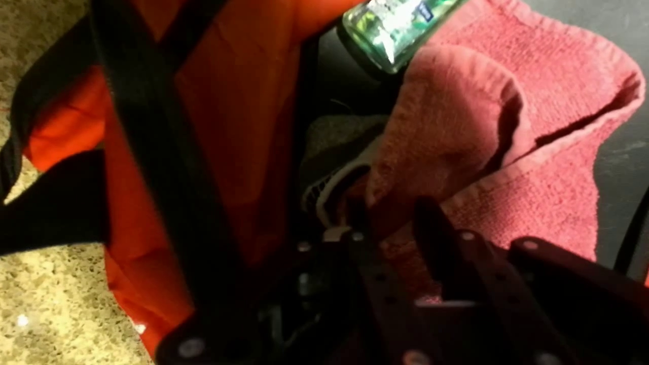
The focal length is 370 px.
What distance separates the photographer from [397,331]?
0.249 ft

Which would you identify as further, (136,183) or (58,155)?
(58,155)

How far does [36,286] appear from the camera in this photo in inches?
9.41

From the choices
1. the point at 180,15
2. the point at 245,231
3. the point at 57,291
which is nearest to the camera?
the point at 180,15

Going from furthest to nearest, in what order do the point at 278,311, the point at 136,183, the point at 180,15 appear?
the point at 180,15 → the point at 136,183 → the point at 278,311

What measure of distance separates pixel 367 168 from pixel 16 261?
0.230 m

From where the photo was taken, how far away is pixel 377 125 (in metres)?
0.195

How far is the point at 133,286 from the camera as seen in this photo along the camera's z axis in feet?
0.438

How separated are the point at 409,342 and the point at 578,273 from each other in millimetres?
65

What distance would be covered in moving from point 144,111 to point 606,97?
197 millimetres

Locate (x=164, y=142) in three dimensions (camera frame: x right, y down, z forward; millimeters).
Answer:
(-54, -14, 124)

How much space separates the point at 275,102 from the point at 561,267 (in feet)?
0.429

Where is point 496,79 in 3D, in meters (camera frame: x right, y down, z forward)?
(0.076, -0.046, 0.166)

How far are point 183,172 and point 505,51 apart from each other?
0.507ft

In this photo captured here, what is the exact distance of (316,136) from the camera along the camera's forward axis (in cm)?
20.2

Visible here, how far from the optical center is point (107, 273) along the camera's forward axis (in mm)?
143

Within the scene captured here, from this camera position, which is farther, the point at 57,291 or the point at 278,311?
the point at 57,291

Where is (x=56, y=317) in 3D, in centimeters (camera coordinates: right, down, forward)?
(-17.8, 8.8, 24.4)

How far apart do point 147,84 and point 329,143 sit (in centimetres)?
9.6

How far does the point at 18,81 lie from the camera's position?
0.212 m

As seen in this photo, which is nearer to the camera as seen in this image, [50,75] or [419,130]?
[419,130]

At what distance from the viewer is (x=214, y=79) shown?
0.164m

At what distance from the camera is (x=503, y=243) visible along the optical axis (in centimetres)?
17.0
